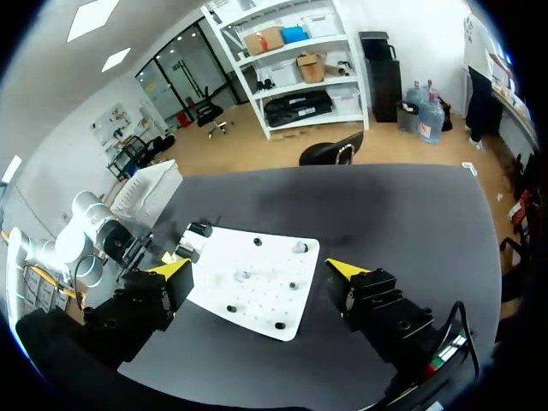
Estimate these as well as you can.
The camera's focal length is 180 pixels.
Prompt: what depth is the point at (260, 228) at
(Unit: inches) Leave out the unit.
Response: 13.1

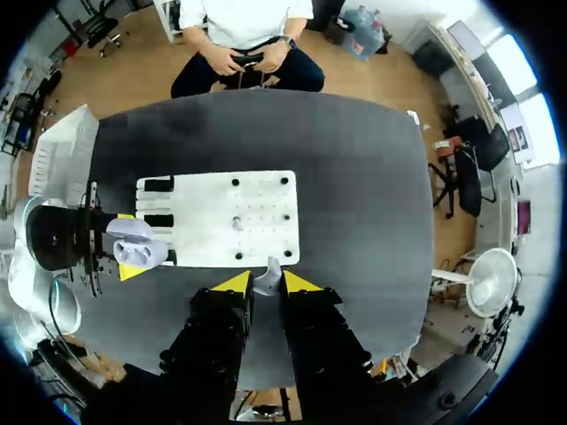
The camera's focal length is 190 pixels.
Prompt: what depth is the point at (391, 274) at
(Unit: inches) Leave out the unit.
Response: 12.9

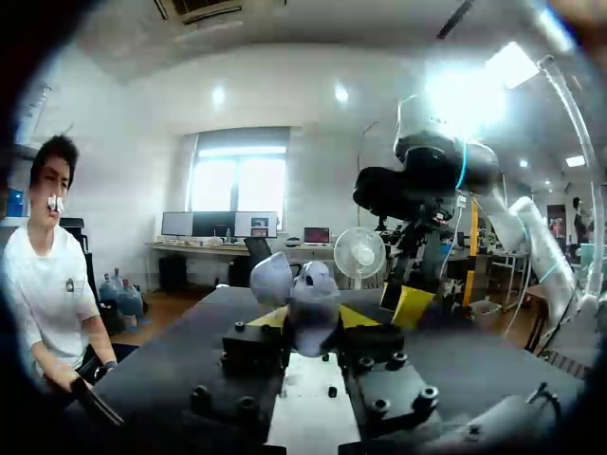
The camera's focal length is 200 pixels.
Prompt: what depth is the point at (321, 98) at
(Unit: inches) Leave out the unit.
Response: 79.2

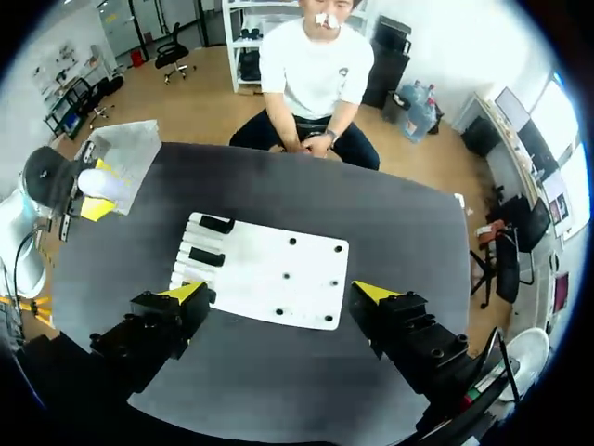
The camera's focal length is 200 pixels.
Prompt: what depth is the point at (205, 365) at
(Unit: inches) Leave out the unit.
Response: 9.7

